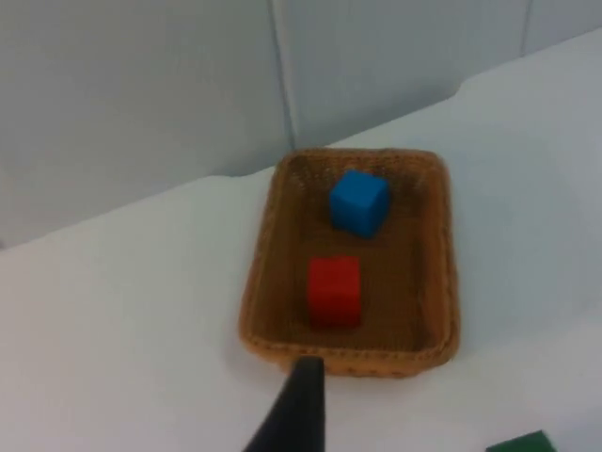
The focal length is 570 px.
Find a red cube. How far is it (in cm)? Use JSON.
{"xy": [333, 277], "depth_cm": 54.9}
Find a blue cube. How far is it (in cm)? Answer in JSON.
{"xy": [360, 198], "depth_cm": 62.4}
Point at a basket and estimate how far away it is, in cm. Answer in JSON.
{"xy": [408, 333], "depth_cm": 56.1}
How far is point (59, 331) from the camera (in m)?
0.615
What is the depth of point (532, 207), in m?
0.679
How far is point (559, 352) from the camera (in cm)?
54.5
